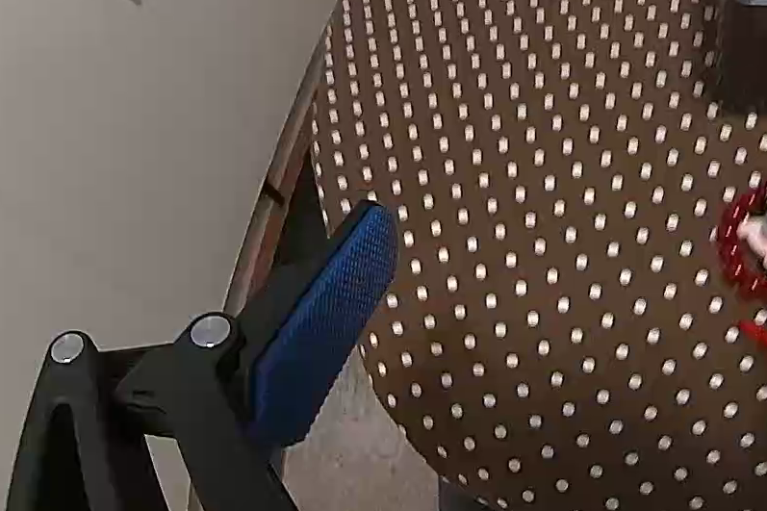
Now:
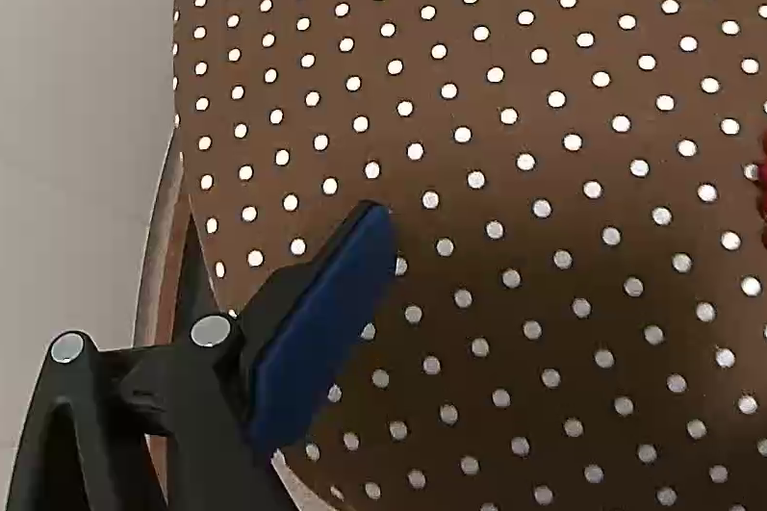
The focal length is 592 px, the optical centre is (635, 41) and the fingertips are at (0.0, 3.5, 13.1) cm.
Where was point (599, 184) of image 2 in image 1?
[614, 249]
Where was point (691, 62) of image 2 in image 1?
[675, 169]
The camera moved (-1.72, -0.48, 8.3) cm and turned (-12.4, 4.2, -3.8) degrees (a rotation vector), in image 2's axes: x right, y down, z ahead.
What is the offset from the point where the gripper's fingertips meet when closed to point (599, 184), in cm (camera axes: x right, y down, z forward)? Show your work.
Match in image 1: (614, 249)
Lens distortion: too large to triangulate
Estimated depth ≈ 13.1 cm
Right of the camera = (x − centre x) × depth / focal length = (599 − 635) × 13.1 / 592 = -0.8 cm
Down from the camera = (y − centre y) × depth / focal length = (184 − 41) × 13.1 / 592 = 3.2 cm
Offset = (right, down, depth) − fingertips = (-0.8, 3.2, 13.1) − (0.0, 3.5, 13.1) = (-0.8, -0.3, 0.0) cm
Between the fingers? yes
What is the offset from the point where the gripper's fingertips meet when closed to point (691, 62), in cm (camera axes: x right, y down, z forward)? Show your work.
Match in image 1: (675, 169)
Lens distortion: small
Without the rotation = (675, 169) rotated by (12.4, -4.2, 3.8) degrees = (627, 40)
Parallax in x = 627 − 691 = -64 px
Pixels from centre = 627 − 635 = -8 px
Depth = (focal length × move right − pixels from centre × move ahead) / parallax = (592 × (-1.72) − (-8) × 8.3) / (-64) = (-1018.24 − (-66.4)) / (-64) = -951.84 / (-64) = 14.9 cm
Right of the camera = (x − centre x) × depth / focal length = (691 − 635) × 14.9 / 592 = 1.4 cm
Down from the camera = (y − centre y) × depth / focal length = (62 − 41) × 14.9 / 592 = 0.5 cm
Offset = (right, down, depth) − fingertips = (1.4, 0.5, 14.9) − (0.0, 3.5, 13.1) = (1.4, -3.0, 1.8) cm
Between the fingers? no
